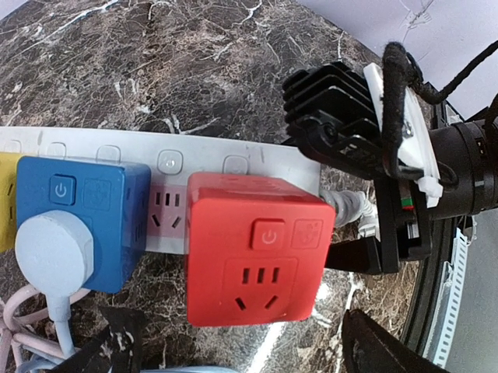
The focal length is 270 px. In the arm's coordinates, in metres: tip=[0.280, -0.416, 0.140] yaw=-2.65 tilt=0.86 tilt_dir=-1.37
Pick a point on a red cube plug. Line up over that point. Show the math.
Red cube plug: at (261, 249)
Going straight down, the gripper lands at: (238, 325)
Offset right in the picture ≈ 0.003 m
Offset up in the picture ≈ 0.031 m
Picture right, in the arm's axes = (cos(yaw), sin(yaw)) = (cos(-2.65), sin(-2.65)) = (-0.882, -0.472)
Picture up, in the arm's axes = (-sin(yaw), cos(yaw)) = (0.472, -0.882)
Move = offset right · picture right + offset up · picture up = 0.003 · (-0.882, -0.472) + 0.031 · (0.472, -0.882) = (0.012, -0.029) m
Target = tip + move = (0.280, -0.416) + (0.012, -0.029) = (0.292, -0.445) m
Distance to move = √(0.012² + (-0.029)²) = 0.031 m
Lined up already (within 0.02 m)? 0.031 ≥ 0.02, so no
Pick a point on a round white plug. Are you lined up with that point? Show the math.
Round white plug: at (53, 252)
Going straight down, the gripper lands at: (238, 325)
Offset right in the picture ≈ -0.078 m
Offset up in the picture ≈ 0.025 m
Picture right, in the arm's axes = (cos(yaw), sin(yaw)) = (cos(-2.65), sin(-2.65)) = (-0.882, -0.472)
Picture up, in the arm's axes = (-sin(yaw), cos(yaw)) = (0.472, -0.882)
Move = offset right · picture right + offset up · picture up = -0.078 · (-0.882, -0.472) + 0.025 · (0.472, -0.882) = (0.081, 0.015) m
Target = tip + move = (0.280, -0.416) + (0.081, 0.015) = (0.361, -0.401) m
Distance to move = √(0.081² + 0.015²) = 0.082 m
Lined up (within 0.02 m)? 0.082 ≥ 0.02, so no
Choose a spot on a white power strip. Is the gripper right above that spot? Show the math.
White power strip: at (194, 165)
Going straight down, the gripper lands at: (238, 325)
Offset right in the picture ≈ -0.018 m
Offset up in the picture ≈ 0.091 m
Picture right, in the arm's axes = (cos(yaw), sin(yaw)) = (cos(-2.65), sin(-2.65)) = (-0.882, -0.472)
Picture up, in the arm's axes = (-sin(yaw), cos(yaw)) = (0.472, -0.882)
Move = offset right · picture right + offset up · picture up = -0.018 · (-0.882, -0.472) + 0.091 · (0.472, -0.882) = (0.059, -0.072) m
Target = tip + move = (0.280, -0.416) + (0.059, -0.072) = (0.339, -0.488) m
Distance to move = √(0.059² + (-0.072)²) = 0.093 m
Lined up (within 0.02 m)? 0.093 ≥ 0.02, so no
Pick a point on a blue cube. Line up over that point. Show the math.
Blue cube: at (109, 241)
Going straight down, the gripper lands at: (238, 325)
Offset right in the picture ≈ -0.057 m
Offset up in the picture ≈ 0.034 m
Picture right, in the arm's axes = (cos(yaw), sin(yaw)) = (cos(-2.65), sin(-2.65)) = (-0.882, -0.472)
Picture up, in the arm's axes = (-sin(yaw), cos(yaw)) = (0.472, -0.882)
Move = offset right · picture right + offset up · picture up = -0.057 · (-0.882, -0.472) + 0.034 · (0.472, -0.882) = (0.066, -0.003) m
Target = tip + move = (0.280, -0.416) + (0.066, -0.003) = (0.346, -0.419) m
Distance to move = √(0.066² + (-0.003)²) = 0.066 m
Lined up already (within 0.02 m)? 0.066 ≥ 0.02, so no
